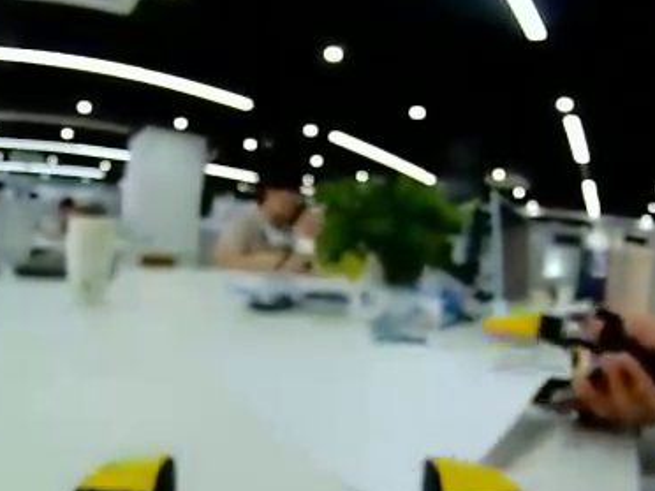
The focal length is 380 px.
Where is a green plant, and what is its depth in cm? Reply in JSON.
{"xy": [397, 220], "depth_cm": 62.0}
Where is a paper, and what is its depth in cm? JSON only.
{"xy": [370, 407], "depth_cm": 27.6}
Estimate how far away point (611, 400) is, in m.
0.189
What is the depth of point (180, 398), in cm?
25.4
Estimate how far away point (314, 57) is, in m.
3.355
